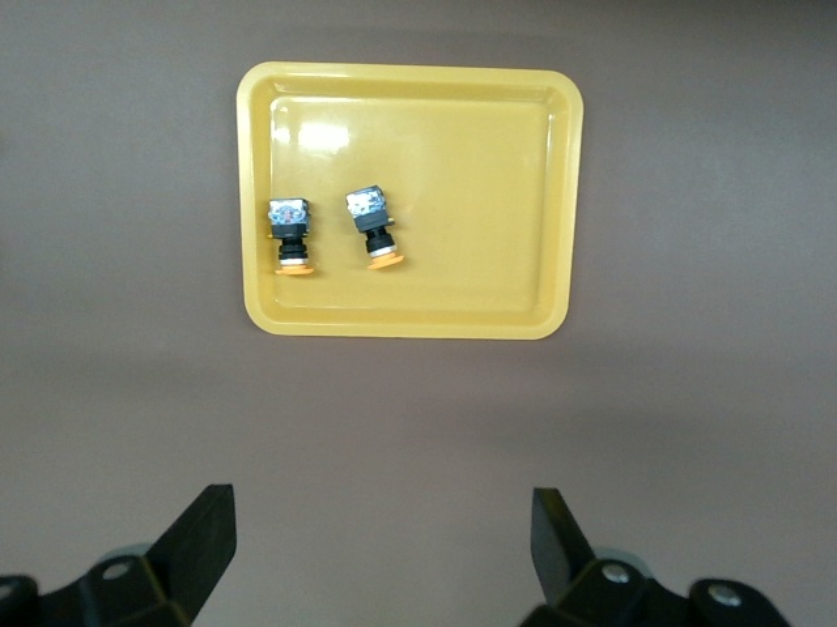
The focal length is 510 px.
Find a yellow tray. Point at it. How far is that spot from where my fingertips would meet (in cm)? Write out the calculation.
Where the fingertips would meet: at (388, 499), depth ≈ 16.4 cm
Yellow tray: at (497, 196), depth ≈ 52.8 cm
Ahead = object depth - fingertip depth = 52.8 - 16.4 = 36.4 cm
Right of the fingertips ≈ 9.0 cm
Down from the fingertips ≈ -18.4 cm
Straight-line distance = √(ahead² + right² + down²) = √(36.4² + 9.0² + (-18.4)²) = 41.8 cm
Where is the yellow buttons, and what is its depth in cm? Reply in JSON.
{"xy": [292, 235], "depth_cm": 50.2}
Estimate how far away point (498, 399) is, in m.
0.568
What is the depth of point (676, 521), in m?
0.600
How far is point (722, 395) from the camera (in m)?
0.572
